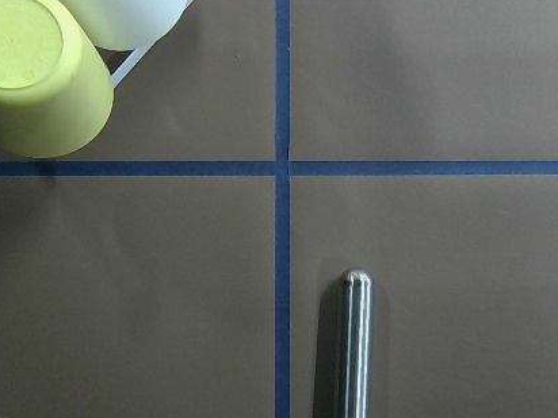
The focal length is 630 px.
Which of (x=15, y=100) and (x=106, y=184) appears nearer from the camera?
(x=15, y=100)

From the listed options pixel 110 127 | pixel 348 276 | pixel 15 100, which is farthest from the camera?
pixel 110 127

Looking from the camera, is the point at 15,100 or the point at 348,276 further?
the point at 348,276

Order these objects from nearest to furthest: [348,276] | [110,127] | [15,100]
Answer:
[15,100], [348,276], [110,127]

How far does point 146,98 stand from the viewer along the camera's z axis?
1.432 ft

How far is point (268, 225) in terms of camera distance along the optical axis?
428 millimetres

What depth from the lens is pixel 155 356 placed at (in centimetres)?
42.7

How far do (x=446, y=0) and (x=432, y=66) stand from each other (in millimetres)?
49

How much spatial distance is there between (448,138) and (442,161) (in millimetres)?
17

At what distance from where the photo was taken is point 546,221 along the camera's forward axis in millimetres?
419

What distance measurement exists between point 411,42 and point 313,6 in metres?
0.073

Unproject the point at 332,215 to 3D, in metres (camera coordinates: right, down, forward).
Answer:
(0.036, 0.005, 0.426)

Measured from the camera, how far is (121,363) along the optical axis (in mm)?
427

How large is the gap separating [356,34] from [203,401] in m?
0.268

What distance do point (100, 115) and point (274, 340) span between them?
0.182m

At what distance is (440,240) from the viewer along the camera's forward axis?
42.2 centimetres

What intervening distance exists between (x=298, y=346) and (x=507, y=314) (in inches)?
5.59

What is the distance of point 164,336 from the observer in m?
0.427

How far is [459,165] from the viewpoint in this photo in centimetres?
42.4

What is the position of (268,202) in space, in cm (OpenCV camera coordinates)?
(-0.7, -0.5, 42.9)

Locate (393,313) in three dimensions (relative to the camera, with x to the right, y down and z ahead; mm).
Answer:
(77, 70, 420)

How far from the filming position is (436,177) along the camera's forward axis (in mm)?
424
